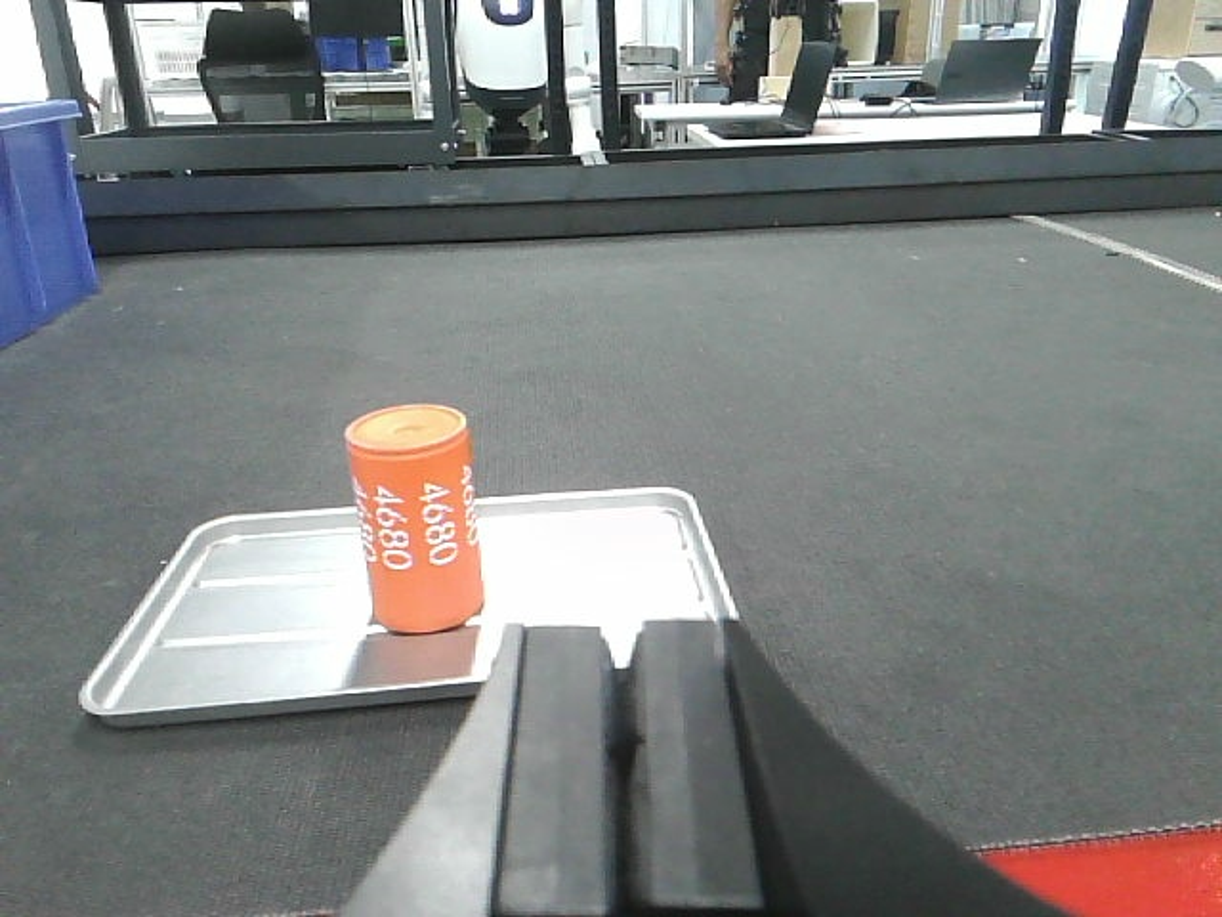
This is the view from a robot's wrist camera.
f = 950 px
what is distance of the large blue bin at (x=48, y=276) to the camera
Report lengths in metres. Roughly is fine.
0.82 m.
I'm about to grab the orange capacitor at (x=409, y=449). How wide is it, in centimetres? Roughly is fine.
4 cm.
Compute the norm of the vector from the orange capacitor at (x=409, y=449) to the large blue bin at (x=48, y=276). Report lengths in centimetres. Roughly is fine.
63 cm.
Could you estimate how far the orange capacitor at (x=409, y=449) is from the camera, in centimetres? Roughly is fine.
35 cm.
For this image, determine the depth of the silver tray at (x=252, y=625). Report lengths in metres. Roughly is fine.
0.39 m.
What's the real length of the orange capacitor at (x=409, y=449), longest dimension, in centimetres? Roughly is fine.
9 cm.
